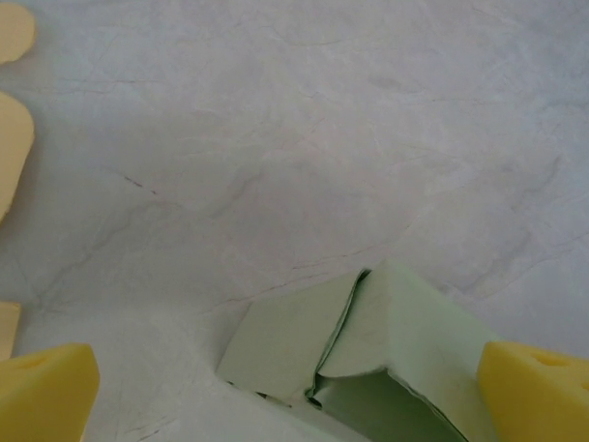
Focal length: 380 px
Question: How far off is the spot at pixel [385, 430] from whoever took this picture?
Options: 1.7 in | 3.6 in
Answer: 3.6 in

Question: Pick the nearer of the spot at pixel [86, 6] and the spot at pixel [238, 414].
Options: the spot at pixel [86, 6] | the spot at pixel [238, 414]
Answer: the spot at pixel [238, 414]

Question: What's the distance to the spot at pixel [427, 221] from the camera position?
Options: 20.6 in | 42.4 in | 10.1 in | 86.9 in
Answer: 10.1 in

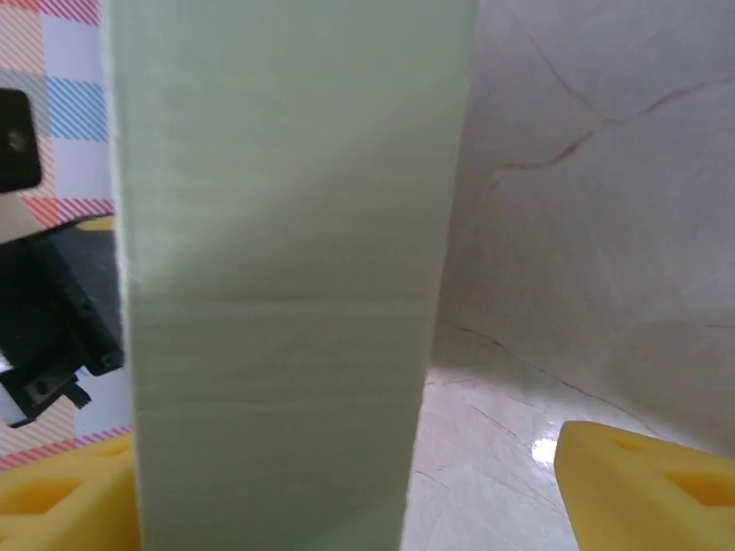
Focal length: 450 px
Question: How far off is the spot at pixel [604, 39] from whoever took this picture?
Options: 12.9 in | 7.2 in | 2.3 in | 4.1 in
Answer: 4.1 in

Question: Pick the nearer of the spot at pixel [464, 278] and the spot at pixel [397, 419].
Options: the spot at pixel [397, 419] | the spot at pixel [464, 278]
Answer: the spot at pixel [397, 419]

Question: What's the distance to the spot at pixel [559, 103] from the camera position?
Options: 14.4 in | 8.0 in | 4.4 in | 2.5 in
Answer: 4.4 in

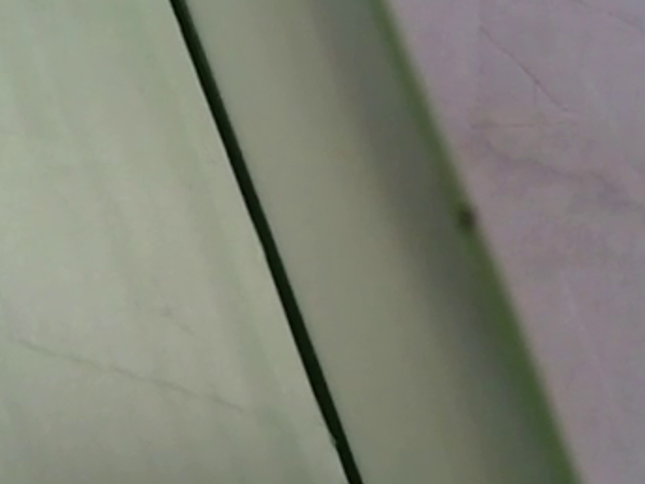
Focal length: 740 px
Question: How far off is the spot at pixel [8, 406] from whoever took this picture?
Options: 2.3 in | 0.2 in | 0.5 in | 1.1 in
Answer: 2.3 in

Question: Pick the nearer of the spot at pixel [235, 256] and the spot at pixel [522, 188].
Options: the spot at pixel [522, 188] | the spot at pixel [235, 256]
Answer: the spot at pixel [235, 256]

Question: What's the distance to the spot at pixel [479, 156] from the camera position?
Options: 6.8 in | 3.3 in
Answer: 6.8 in

